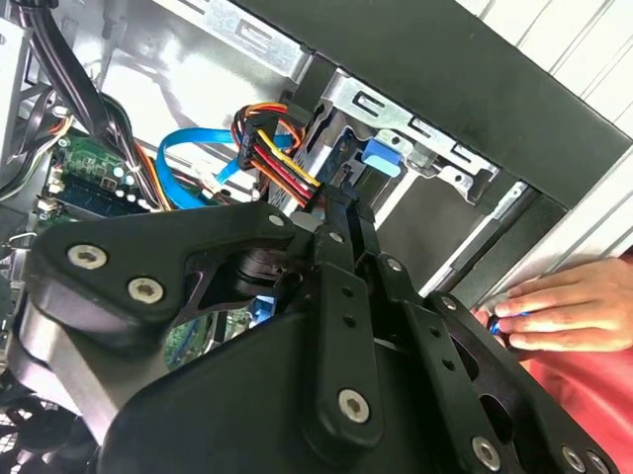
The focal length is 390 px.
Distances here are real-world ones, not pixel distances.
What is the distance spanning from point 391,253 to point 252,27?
0.613 ft

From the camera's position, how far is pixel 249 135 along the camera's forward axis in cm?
15.6

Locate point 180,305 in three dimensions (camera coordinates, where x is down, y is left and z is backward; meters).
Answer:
(0.013, 0.024, -0.071)

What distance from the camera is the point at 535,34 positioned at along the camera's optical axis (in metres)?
0.30

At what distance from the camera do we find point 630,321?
0.37 metres

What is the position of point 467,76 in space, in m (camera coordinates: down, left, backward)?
(-0.056, -0.054, -0.138)

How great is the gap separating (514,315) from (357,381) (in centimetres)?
40.7

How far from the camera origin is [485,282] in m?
0.19

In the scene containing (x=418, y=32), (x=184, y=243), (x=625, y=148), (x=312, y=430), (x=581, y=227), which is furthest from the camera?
(x=581, y=227)

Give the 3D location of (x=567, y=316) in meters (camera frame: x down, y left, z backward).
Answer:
(0.079, -0.246, -0.378)

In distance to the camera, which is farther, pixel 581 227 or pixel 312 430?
pixel 581 227

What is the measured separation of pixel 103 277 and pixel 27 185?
1.067ft

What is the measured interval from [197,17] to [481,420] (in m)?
0.14

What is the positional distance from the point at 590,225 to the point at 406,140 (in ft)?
1.12

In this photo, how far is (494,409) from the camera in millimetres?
97

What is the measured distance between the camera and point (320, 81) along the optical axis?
140 millimetres

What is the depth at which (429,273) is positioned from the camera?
20.4cm

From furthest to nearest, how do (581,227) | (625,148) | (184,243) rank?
(581,227) → (625,148) → (184,243)

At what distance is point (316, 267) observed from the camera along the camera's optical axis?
0.10 meters

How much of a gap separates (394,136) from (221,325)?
24.6cm

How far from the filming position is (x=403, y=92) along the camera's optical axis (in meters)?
0.14

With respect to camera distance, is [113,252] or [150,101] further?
[150,101]

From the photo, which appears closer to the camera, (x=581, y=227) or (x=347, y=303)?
(x=347, y=303)
